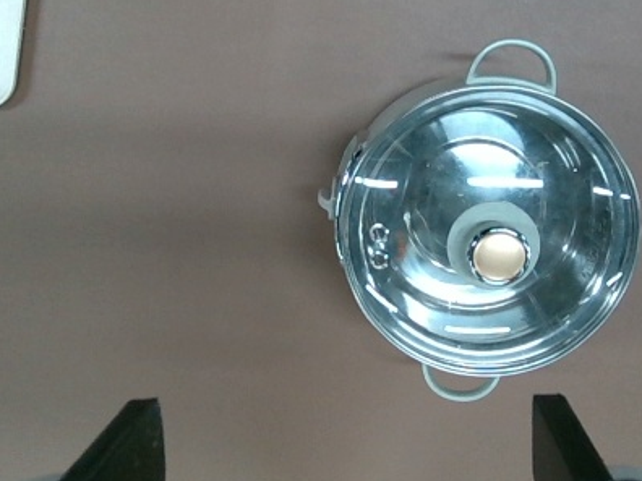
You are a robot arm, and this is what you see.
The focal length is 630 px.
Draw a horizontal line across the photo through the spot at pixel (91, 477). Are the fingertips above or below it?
above
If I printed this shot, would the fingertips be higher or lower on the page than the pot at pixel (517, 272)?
lower
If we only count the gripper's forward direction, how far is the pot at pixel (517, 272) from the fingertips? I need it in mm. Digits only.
287
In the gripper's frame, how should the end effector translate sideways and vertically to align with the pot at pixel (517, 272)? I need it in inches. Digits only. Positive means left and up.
(-4.2, -1.6)
